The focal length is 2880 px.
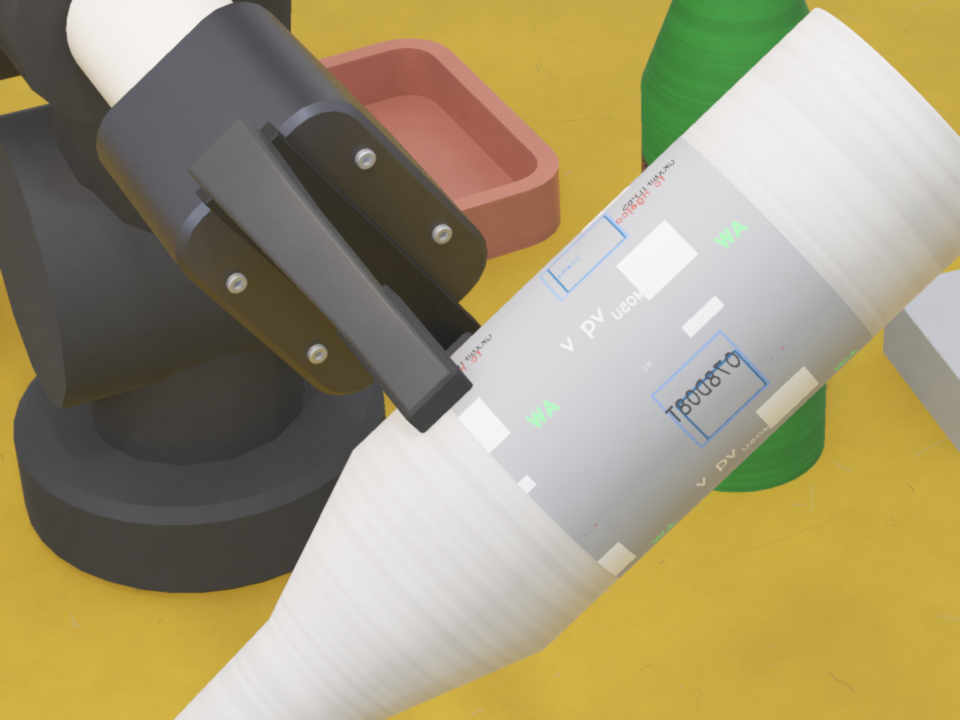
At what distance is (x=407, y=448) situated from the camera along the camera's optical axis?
1.987 ft

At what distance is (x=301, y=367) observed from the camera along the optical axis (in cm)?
70.7

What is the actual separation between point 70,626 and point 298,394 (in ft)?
0.34

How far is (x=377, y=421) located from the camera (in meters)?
0.93

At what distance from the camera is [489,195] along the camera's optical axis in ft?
3.46

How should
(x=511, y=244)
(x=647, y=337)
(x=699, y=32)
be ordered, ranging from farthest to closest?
(x=511, y=244), (x=699, y=32), (x=647, y=337)

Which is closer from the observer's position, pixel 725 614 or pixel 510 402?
pixel 510 402

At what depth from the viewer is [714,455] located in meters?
0.60

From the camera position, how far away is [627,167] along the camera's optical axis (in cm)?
111.2

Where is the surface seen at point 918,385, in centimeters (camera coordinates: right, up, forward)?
(14.9, -0.9, 97.8)

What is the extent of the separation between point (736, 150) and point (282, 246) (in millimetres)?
103

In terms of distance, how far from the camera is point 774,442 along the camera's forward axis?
935mm

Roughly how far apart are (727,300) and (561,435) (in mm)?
44

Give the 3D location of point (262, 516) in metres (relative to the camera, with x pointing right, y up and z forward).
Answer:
(-0.068, -0.049, 0.898)

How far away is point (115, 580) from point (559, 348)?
0.35m

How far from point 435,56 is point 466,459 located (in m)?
0.56

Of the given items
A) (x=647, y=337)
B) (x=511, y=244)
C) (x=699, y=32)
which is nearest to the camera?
(x=647, y=337)

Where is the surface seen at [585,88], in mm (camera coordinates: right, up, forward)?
(43, 110, 1163)

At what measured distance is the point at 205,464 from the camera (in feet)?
2.99

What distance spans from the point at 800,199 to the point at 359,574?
12.1 cm

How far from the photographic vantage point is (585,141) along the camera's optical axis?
1.13 meters

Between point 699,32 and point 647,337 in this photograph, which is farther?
point 699,32
